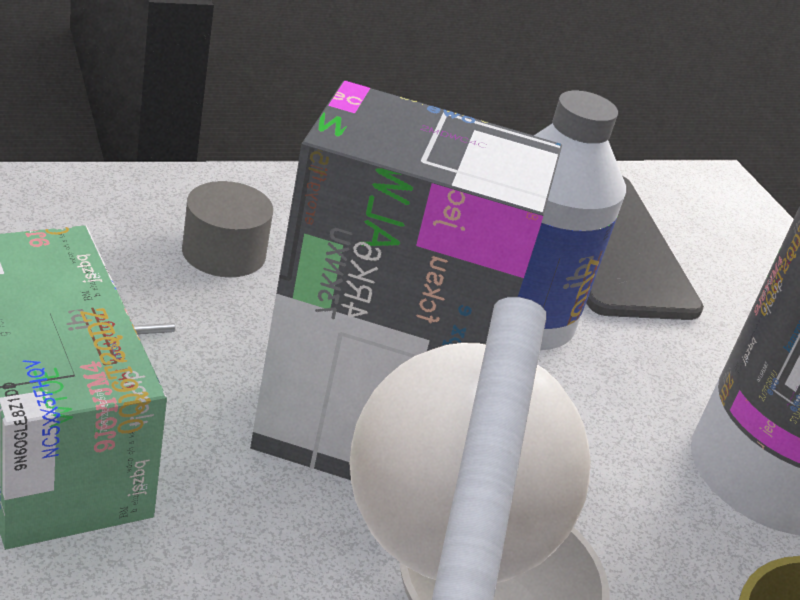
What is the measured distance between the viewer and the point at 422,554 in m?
0.27

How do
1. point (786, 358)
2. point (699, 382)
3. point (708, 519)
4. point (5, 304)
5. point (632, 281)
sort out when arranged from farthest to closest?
1. point (632, 281)
2. point (699, 382)
3. point (708, 519)
4. point (786, 358)
5. point (5, 304)

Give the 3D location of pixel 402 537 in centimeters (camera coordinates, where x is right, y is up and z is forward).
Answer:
(0.1, -5.3, 26.6)

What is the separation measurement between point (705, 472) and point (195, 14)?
1.22 metres

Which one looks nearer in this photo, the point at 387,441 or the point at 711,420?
the point at 387,441

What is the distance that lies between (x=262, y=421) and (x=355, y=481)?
0.871 feet

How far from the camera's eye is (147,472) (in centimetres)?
48.5

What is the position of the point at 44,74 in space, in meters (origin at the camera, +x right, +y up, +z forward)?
(-0.668, 0.424, 2.254)

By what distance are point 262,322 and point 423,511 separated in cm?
37.2

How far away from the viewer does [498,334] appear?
0.26 meters

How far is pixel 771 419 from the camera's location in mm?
548

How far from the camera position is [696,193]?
2.714ft

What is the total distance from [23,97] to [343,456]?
181.8cm

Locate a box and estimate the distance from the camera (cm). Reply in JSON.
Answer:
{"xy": [390, 258], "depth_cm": 47.2}

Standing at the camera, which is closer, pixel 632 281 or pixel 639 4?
pixel 632 281

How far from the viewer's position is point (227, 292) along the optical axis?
0.64 metres

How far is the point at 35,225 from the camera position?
650mm

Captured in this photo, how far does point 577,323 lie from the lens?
2.163ft

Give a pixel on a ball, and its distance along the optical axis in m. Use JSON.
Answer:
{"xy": [429, 453], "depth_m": 0.259}
